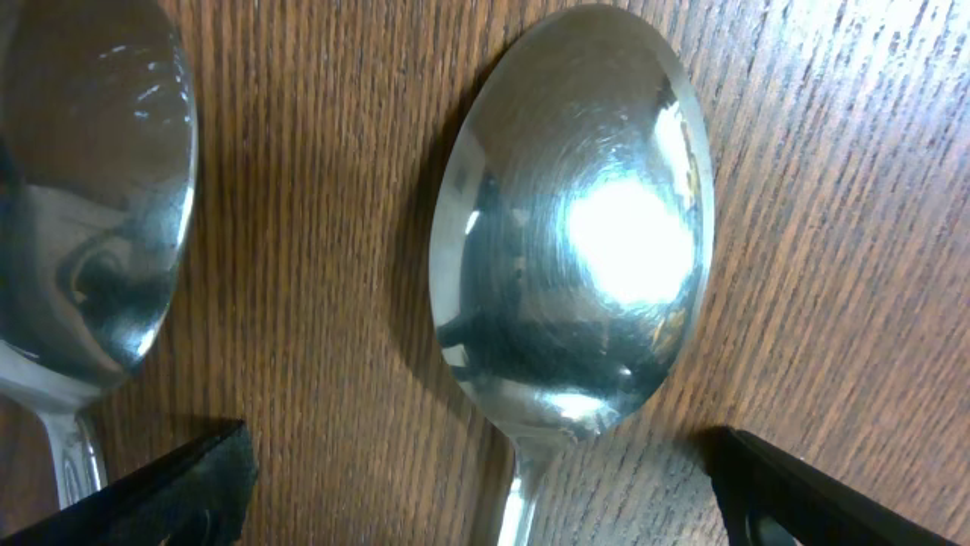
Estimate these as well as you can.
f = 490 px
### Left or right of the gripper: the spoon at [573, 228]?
right

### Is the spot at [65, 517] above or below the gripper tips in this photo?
below

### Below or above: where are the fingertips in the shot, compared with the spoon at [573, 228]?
below

